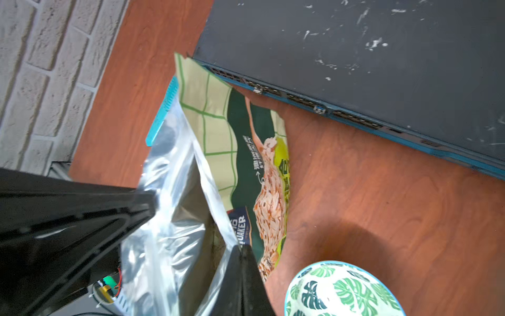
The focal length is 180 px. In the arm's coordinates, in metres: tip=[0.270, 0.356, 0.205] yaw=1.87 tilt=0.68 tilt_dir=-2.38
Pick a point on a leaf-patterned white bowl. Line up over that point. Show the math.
Leaf-patterned white bowl: pixel (332, 289)
Going straight down, the gripper lands at: (271, 225)
Offset right in the image ≈ 0.058 m
Offset up in the image ≈ -0.095 m
Image right, in the arm's axes = (cos(yaw), sin(yaw)) = (cos(1.87), sin(1.87)) = (-0.295, 0.956)
Image up, in the arm's axes = (-sin(yaw), cos(yaw)) = (-0.956, -0.295)
Move = offset right × image right + offset up × image up = 0.058 × (-0.295, 0.956) + (-0.095) × (-0.956, -0.295) = (0.074, 0.083) m
New position = tip + move = (0.270, 0.356) + (0.074, 0.083) = (0.344, 0.439) m
Length of the move = √(0.074² + 0.083²) = 0.111 m
Already lined up (within 0.02 m)? 0.111 ≥ 0.02, so no
